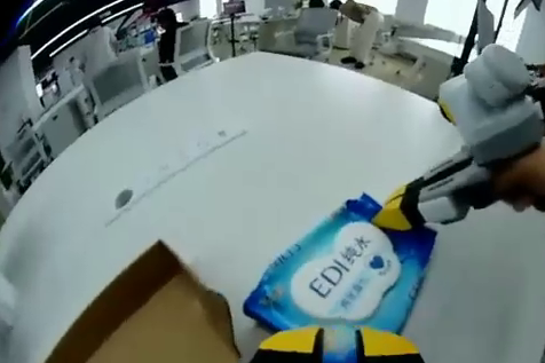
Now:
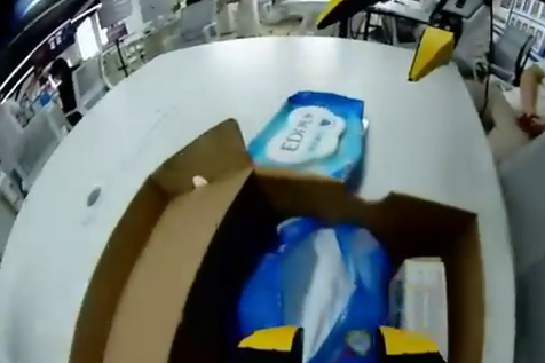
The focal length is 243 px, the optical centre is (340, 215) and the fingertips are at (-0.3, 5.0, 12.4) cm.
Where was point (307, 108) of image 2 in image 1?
[366, 225]
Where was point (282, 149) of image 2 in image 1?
[310, 288]
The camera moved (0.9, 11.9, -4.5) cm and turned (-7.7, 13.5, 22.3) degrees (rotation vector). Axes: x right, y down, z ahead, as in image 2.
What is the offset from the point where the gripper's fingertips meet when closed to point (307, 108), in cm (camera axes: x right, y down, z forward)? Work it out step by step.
Same point in image 1: (366, 225)
Lens distortion: too large to triangulate
Depth by eye ≈ 29.2 cm
Right of the camera ≈ -4.2 cm
Down from the camera ≈ -14.0 cm
Offset = (right, down, depth) − fingertips = (-4.2, -14.0, 29.2) − (-0.3, 5.0, 12.4) = (-3.9, -19.0, 16.8) cm
Is that point where the fingertips would close? no
